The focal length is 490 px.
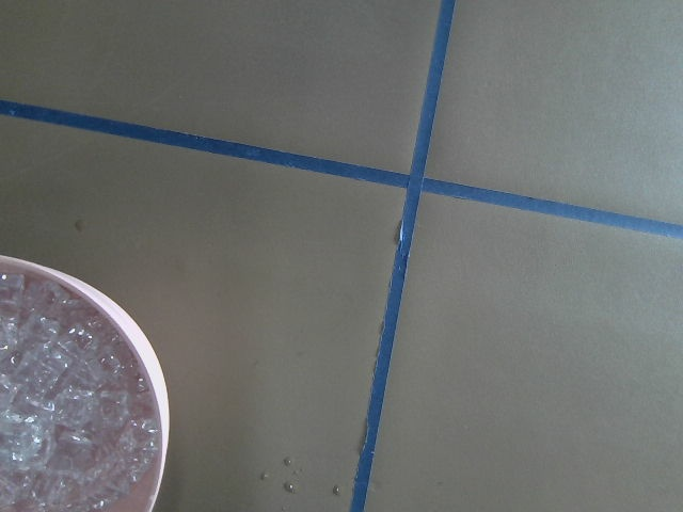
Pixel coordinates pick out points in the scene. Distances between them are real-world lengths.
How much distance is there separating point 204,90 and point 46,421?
0.243 m

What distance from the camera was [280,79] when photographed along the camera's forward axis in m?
0.357

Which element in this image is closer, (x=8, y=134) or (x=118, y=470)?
(x=118, y=470)

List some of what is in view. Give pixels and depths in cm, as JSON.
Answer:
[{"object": "ice", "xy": [52, 426], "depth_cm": 30.8}]

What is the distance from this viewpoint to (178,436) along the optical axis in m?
0.360

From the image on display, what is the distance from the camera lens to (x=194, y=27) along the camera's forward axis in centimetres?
35.2

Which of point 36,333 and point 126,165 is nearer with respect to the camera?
point 36,333

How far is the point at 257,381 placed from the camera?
36.3 cm

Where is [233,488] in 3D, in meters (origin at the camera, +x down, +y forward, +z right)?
(0.173, 0.364, -0.081)

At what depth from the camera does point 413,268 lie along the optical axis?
36.9 centimetres

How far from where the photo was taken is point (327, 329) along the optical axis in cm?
36.6

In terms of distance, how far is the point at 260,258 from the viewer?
0.361 metres

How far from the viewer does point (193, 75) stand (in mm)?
353

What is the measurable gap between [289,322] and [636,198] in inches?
11.08

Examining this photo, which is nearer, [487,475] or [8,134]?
[8,134]

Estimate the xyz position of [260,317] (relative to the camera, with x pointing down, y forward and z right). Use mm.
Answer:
(46, 362, -60)

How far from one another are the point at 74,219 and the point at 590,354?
397mm

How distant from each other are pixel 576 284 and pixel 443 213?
117mm
